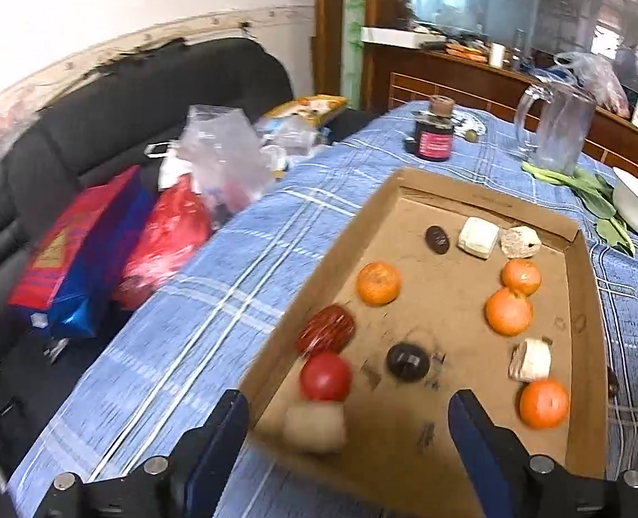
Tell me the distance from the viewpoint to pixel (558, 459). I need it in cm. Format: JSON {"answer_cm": 14.7}
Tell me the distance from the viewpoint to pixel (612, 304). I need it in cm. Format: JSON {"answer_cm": 24.4}
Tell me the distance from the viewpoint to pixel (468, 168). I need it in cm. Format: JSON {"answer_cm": 42.7}
